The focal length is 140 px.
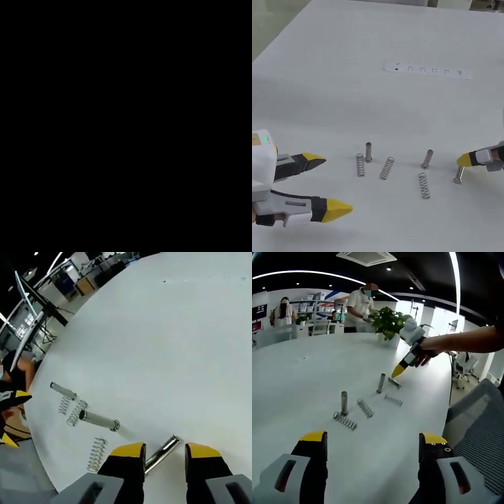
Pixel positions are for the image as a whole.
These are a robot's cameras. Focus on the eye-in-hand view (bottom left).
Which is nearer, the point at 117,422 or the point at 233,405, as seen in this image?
the point at 233,405

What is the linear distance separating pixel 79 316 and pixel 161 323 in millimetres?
466

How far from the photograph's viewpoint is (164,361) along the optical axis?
0.608 ft

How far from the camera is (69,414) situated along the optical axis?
0.259 metres

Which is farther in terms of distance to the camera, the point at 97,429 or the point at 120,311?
the point at 120,311

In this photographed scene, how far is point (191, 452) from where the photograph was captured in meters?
0.082

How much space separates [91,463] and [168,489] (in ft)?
0.386

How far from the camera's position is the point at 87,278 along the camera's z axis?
368.7 cm

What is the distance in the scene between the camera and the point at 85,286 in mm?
3940

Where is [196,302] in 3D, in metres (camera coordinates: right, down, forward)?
(0.124, -0.148, 0.212)

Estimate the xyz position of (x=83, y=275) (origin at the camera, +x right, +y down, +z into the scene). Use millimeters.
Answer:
(-1807, -3597, 3858)

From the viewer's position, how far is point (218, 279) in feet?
0.708

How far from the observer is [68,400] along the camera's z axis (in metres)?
0.281

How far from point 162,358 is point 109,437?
0.134 meters

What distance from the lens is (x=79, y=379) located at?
0.291 meters

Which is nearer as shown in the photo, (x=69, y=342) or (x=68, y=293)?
(x=69, y=342)

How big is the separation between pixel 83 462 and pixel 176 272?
20.94 inches
